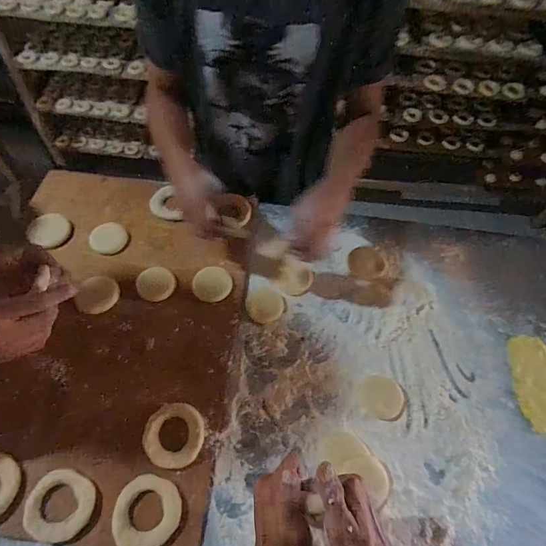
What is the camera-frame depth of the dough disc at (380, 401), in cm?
54.7
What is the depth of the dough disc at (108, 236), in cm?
66.2
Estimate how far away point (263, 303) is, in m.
0.615
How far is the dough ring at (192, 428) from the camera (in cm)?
50.1
